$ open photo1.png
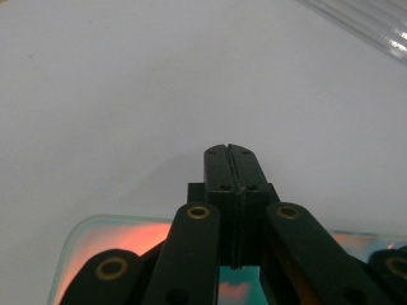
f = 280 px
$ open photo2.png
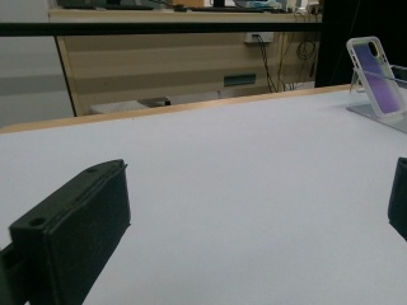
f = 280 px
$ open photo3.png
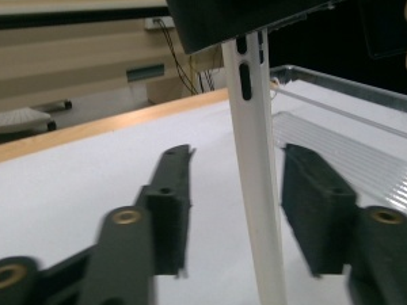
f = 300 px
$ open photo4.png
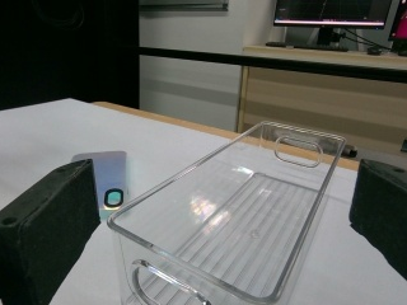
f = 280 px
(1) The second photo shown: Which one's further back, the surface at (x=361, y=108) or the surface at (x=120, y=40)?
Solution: surface at (x=120, y=40)
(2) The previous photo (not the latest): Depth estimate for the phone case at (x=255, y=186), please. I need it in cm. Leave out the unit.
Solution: 10.0
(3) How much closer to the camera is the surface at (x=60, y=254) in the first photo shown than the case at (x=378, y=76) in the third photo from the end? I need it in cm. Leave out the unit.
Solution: 31.8
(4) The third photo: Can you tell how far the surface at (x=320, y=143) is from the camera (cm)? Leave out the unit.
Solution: 37.5
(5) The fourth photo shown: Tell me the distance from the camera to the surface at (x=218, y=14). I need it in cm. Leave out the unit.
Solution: 145.8
